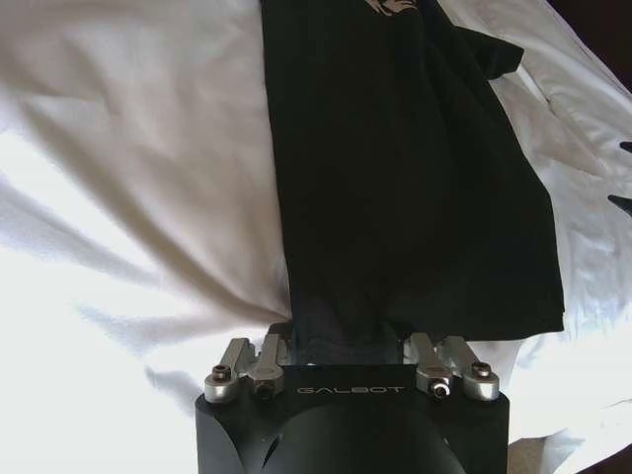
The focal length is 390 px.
The T-shirt at column 396, row 177 is at a depth of 27.4 cm.
From the lens, pixel column 290, row 187 is about 22.5 cm away.
The range from the camera to pixel column 549, row 132 is 61.5 cm.
The camera sees pixel column 507, row 202 at a depth of 32.1 cm.
The camera depth at pixel column 189, row 244 is 17.6 cm.
Pixel column 176, row 31 appears at a camera distance of 20.5 cm.
The 3D distance between pixel column 290, row 187 and the T-shirt at column 396, row 177 comes to 8.7 cm.
Seen from the camera, pixel column 602, row 439 lies at a depth of 74.7 cm.
